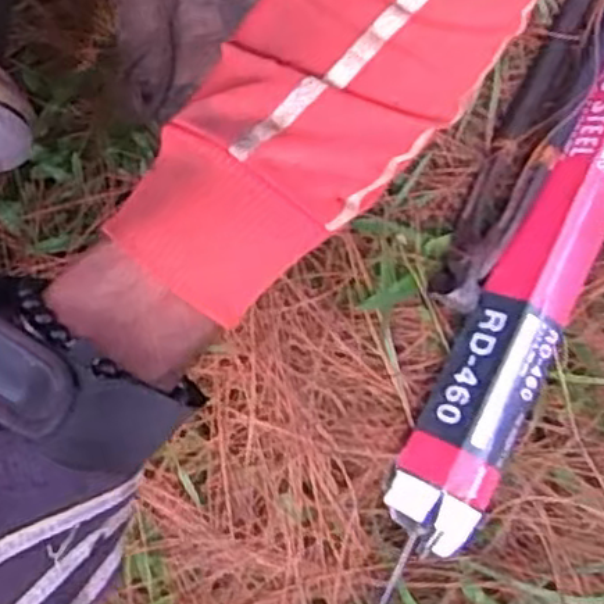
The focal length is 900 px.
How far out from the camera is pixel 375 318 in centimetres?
50.2

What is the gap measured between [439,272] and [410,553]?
151 mm

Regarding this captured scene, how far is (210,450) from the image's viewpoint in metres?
0.482

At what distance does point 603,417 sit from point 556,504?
0.053m

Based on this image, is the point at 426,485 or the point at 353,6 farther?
the point at 426,485

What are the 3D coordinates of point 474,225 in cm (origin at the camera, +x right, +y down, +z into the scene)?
(9.5, -4.5, 52.4)

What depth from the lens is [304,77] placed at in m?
0.286

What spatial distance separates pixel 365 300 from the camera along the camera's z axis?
50.3cm

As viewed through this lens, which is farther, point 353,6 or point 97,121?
point 97,121

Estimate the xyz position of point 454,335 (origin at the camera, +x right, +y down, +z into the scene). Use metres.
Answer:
(0.083, 0.017, 0.527)

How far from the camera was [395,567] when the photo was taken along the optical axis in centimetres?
49.2

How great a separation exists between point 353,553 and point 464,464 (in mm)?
74

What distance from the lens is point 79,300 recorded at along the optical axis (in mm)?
285

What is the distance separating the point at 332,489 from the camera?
0.491 metres

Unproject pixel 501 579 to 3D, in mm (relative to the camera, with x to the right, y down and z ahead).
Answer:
(99, 140, 498)

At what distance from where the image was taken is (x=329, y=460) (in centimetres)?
49.2

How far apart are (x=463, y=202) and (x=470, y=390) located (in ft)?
0.368

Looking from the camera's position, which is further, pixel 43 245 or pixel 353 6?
pixel 43 245

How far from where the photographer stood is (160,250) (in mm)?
285

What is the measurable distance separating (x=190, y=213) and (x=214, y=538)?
0.245 m

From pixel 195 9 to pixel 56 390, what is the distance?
0.926ft
